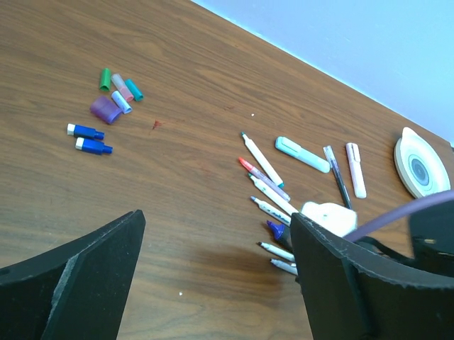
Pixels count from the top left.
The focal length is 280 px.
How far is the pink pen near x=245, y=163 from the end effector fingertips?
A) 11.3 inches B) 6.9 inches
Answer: A
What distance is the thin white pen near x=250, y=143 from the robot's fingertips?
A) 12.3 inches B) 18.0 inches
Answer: A
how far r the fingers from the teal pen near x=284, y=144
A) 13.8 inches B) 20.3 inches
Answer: A
